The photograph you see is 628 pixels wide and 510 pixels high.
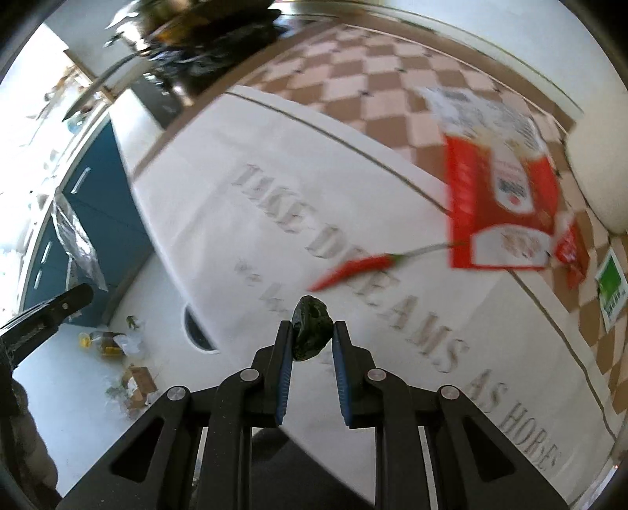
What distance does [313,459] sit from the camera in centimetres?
15.3

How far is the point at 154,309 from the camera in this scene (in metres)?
1.17

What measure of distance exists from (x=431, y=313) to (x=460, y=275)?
0.127 ft

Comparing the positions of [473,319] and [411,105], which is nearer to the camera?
[473,319]

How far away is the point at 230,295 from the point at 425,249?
0.17 metres

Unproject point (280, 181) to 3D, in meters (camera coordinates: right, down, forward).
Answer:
(-0.030, -0.079, 0.221)

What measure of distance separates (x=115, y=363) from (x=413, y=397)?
1747 millimetres

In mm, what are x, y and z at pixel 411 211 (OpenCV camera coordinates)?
(82, -44, 186)

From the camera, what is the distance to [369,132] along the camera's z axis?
216 mm

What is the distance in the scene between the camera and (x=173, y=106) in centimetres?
33.3

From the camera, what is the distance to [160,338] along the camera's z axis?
1113mm

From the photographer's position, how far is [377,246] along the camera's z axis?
0.607 ft

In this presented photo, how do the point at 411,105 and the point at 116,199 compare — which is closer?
the point at 411,105

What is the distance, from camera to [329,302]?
18.3cm

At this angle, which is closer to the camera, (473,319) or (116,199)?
(473,319)

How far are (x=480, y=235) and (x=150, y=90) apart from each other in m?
0.78

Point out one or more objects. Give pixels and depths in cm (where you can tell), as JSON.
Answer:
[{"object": "tablecloth", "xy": [418, 358], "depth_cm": 15.6}, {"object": "red chilli", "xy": [352, 270], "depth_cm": 18.4}, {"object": "green label", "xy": [610, 284]}, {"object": "red packet", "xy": [500, 203], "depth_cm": 16.1}]

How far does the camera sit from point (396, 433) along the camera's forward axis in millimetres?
48
